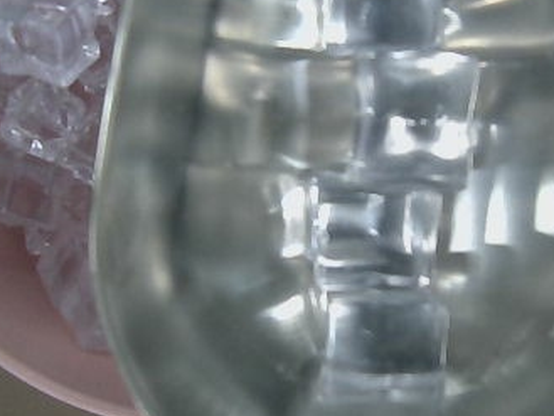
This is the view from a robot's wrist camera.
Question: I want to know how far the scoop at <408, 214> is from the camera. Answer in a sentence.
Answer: The depth of the scoop at <408, 214> is 14.0 centimetres.

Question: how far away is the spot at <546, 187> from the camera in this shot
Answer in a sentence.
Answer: In camera coordinates, the spot at <546, 187> has a depth of 14.2 centimetres.

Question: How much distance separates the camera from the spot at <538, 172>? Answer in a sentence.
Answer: The camera sees the spot at <538, 172> at a depth of 14.4 centimetres.

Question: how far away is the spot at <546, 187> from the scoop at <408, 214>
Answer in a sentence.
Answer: In the real scene, the scoop at <408, 214> and the spot at <546, 187> are separated by 2.7 centimetres, point to point.

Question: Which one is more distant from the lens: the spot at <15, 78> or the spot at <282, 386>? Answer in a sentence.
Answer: Of the spot at <15, 78> and the spot at <282, 386>, the more remote from the camera is the spot at <15, 78>.

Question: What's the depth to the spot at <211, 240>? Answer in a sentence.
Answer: Measured from the camera, the spot at <211, 240> is 13.9 centimetres away.

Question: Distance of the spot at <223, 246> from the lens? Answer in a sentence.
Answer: The camera is separated from the spot at <223, 246> by 13.9 centimetres.

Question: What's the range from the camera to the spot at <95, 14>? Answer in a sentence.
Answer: In this image, the depth of the spot at <95, 14> is roughly 24.5 centimetres.

